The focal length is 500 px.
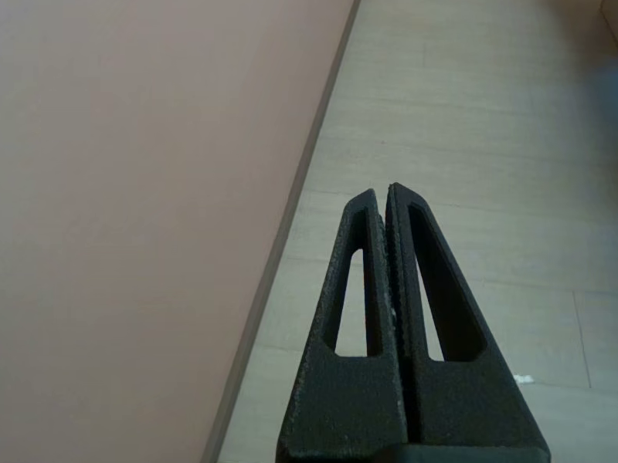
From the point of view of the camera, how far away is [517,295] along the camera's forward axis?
35.29 inches

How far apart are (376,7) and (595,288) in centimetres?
124.7

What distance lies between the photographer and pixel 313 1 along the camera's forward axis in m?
1.049

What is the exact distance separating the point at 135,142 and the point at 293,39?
1.897 ft

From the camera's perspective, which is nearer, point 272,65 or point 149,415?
point 149,415

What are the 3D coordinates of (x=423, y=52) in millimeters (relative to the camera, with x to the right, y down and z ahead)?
(352, -548, 1508)

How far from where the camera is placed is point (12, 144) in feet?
0.979

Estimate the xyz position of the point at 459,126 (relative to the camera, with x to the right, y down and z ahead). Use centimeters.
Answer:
(38.1, -26.5, 124.6)

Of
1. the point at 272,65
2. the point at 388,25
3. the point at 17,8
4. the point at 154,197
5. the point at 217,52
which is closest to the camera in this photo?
the point at 17,8

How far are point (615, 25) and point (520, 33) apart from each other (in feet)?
0.929

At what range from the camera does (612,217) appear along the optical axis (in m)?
1.013

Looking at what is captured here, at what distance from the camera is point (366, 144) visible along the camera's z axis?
1.206m

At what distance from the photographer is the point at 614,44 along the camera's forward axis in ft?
4.932

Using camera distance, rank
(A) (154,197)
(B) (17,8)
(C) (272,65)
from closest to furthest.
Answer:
(B) (17,8), (A) (154,197), (C) (272,65)

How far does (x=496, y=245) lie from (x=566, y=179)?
0.922ft

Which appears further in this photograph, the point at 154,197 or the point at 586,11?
the point at 586,11

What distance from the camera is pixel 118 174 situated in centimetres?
41.1

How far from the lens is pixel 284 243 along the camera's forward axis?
99.9 centimetres

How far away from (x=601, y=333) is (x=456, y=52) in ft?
3.248

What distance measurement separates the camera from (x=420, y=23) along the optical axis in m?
1.637

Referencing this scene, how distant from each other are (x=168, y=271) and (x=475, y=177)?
809 millimetres

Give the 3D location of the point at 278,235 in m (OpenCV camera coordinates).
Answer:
(-0.056, 0.008, 0.960)

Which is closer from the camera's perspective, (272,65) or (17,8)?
(17,8)
